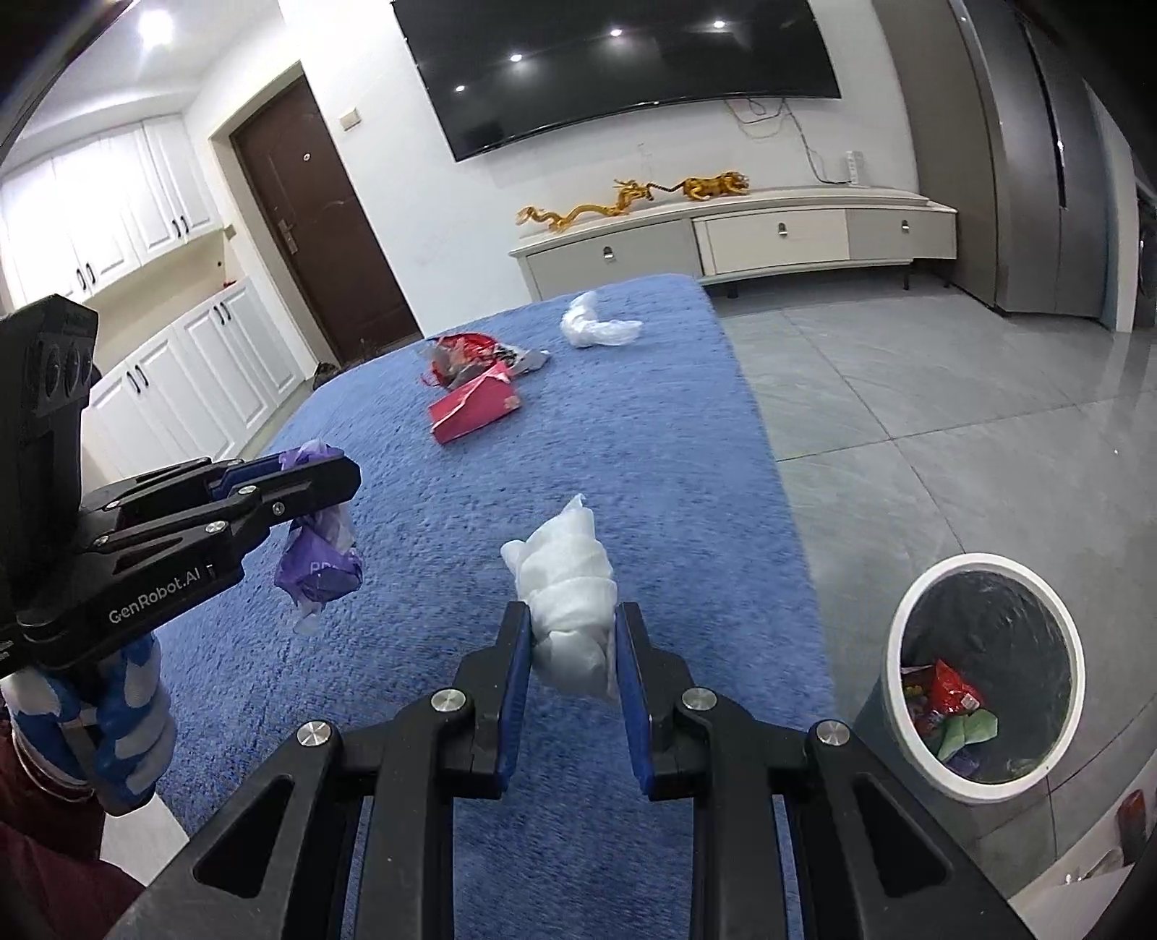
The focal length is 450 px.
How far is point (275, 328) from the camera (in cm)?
217.8
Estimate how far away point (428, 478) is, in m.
0.302
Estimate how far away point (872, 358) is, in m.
1.009
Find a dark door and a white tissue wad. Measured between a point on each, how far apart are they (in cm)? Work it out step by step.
Dark door: pixel (319, 218), depth: about 190.8 cm
White tissue wad: pixel (568, 586), depth: about 11.7 cm
Offset in the image plane: about 226.9 cm
Depth offset = 190.8 - 11.7 = 179.1 cm
Total distance = sqrt(offset in the image plane^2 + depth offset^2) = sqrt(226.9^2 + 179.1^2) = 289.1 cm
